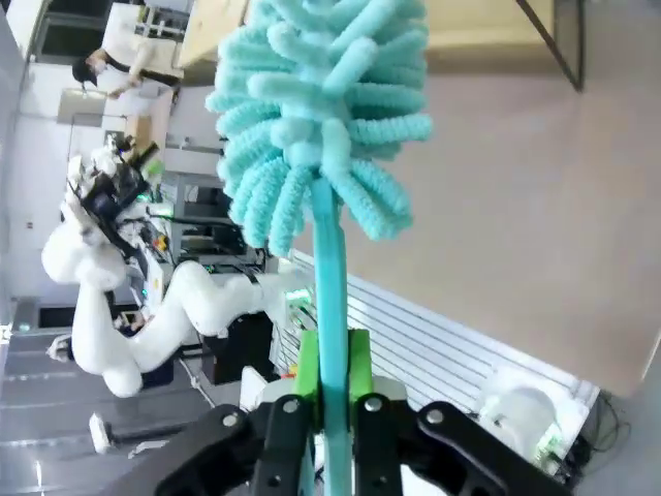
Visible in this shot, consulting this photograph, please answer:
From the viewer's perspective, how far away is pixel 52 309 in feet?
17.038

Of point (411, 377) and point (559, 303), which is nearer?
point (559, 303)

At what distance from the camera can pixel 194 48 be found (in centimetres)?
72.7

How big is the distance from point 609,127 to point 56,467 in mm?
4278

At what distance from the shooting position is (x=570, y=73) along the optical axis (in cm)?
40.4

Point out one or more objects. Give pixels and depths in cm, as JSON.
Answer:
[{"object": "fluffy teal duster", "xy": [321, 124], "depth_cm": 9.9}]

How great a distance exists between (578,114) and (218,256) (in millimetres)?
2523

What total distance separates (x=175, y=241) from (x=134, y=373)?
1595 millimetres

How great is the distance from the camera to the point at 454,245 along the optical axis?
640mm

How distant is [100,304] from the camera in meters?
0.775

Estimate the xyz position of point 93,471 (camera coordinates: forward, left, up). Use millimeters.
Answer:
(2662, 2314, -2113)

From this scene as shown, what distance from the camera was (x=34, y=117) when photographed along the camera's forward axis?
4478mm

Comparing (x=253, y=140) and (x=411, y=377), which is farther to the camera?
(x=411, y=377)

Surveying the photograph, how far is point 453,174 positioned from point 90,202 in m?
0.662

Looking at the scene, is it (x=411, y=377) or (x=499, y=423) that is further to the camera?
(x=411, y=377)

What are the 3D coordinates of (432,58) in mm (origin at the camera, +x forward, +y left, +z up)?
(651, -200, 388)

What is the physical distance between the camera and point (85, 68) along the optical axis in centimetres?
196.5

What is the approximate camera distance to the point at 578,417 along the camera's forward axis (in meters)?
0.548
